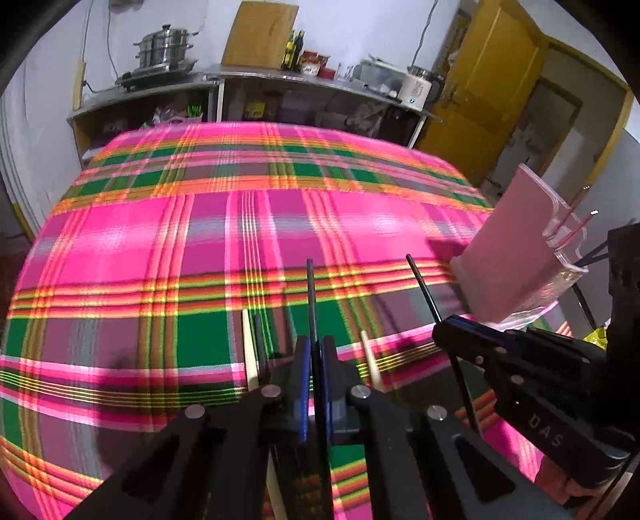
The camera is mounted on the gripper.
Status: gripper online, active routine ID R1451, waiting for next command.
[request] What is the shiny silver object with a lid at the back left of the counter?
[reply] It is a metal cooking pot.
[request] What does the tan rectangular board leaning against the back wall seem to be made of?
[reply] It seems to be made of wood.
[request] Next, the distance between the spot at x=416, y=86 and the plaid tablecloth at x=160, y=248.
[reply] 51.4 inches.
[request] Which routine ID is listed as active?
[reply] R1451
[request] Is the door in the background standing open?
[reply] Yes, the door is open.
[request] Is distance camera to the spot at pixel x=434, y=294 smaller than 6 inches? Answer yes or no.
[reply] No.
